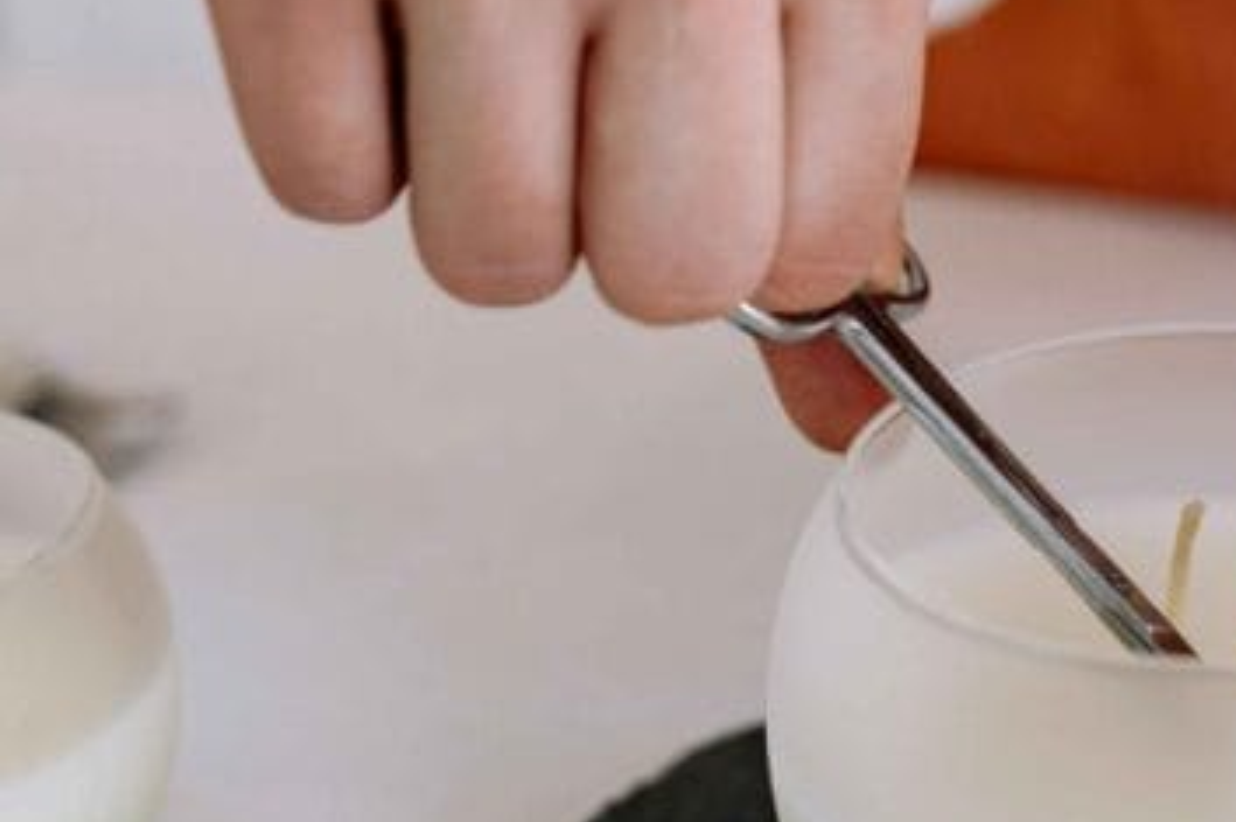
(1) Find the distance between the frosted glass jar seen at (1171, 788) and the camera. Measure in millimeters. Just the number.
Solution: 552
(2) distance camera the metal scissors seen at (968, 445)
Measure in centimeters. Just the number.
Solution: 59.2
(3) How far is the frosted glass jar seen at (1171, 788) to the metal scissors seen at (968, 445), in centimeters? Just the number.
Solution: 5.7
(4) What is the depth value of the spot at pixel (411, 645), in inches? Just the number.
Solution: 26.7
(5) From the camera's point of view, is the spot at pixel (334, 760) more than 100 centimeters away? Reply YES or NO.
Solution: NO
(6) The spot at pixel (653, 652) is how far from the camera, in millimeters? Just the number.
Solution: 678
